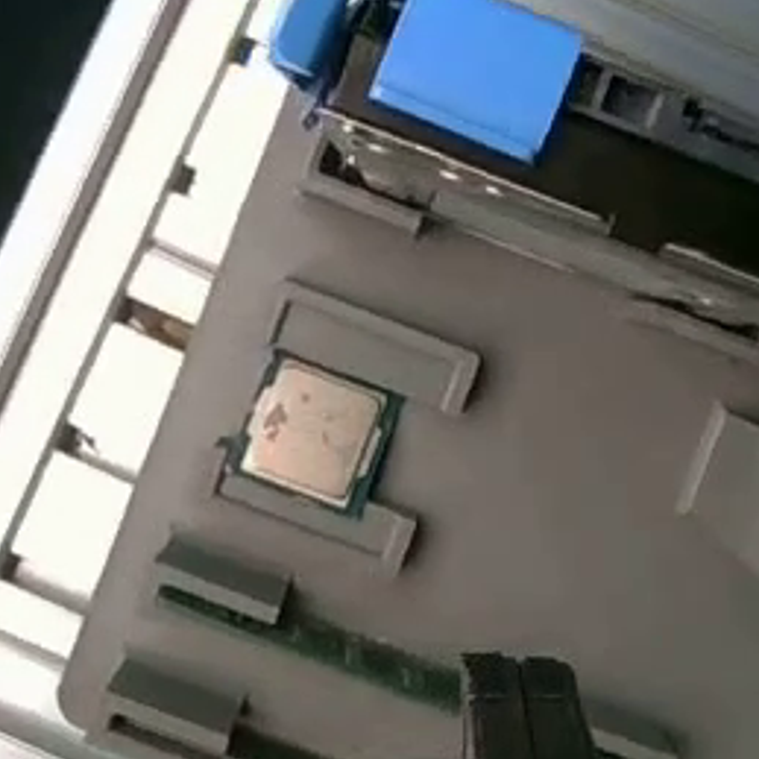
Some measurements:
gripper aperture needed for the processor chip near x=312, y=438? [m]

0.034 m.

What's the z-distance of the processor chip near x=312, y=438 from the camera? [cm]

30.7 cm.

